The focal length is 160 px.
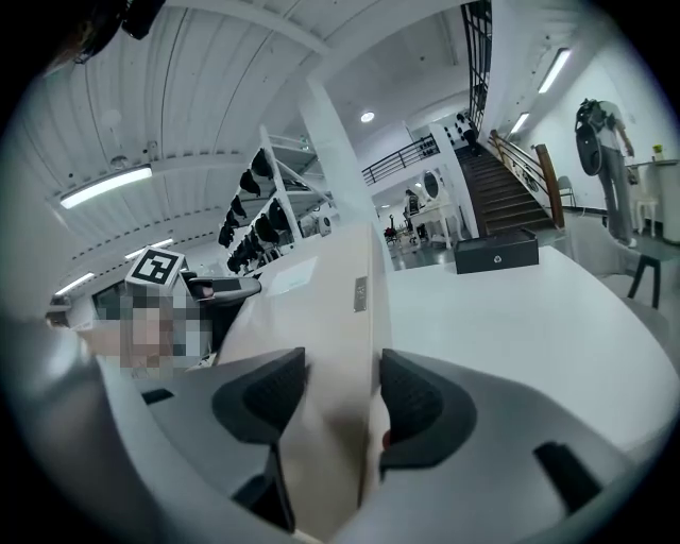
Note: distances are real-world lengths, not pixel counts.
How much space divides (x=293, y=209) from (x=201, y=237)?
4.60 meters

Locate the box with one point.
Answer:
(324, 319)

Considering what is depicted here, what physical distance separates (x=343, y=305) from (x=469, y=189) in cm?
310.2

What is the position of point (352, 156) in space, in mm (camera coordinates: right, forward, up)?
(73, 1229, 1014)

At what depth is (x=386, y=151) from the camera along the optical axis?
5359 mm

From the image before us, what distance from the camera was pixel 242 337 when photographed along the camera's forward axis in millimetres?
147

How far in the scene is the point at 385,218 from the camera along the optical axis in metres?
6.29

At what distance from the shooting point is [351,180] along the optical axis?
122.9 centimetres

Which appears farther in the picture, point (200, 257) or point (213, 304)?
point (200, 257)

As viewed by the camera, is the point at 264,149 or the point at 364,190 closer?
the point at 264,149

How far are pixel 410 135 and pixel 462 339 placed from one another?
7.10m

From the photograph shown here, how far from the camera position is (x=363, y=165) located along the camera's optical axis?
5.90m

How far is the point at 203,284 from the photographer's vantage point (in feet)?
0.62

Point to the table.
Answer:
[510, 319]

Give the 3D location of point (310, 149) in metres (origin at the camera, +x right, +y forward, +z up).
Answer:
(-0.321, 1.320, 1.195)

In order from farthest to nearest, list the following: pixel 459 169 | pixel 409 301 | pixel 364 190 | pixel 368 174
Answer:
pixel 368 174 > pixel 459 169 > pixel 364 190 > pixel 409 301

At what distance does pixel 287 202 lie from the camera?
1.01 metres

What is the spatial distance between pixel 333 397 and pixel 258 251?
5.151 ft

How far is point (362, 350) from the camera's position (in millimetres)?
98
